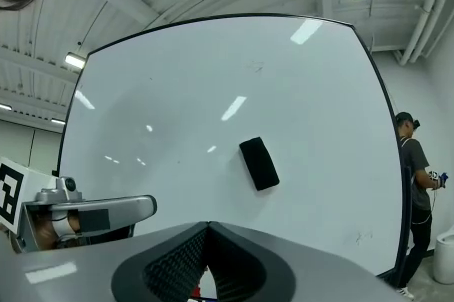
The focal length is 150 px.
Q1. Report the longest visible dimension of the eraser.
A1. 0.11 meters.

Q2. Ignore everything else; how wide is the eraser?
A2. 0.05 meters.

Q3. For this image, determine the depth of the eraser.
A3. 0.31 meters.

